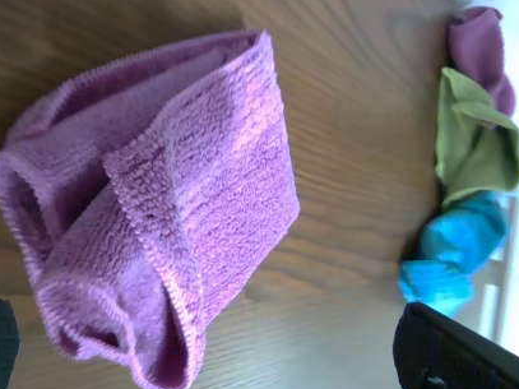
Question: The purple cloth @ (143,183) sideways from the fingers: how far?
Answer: 1.7 cm left

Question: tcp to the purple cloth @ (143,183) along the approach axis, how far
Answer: ~4.4 cm

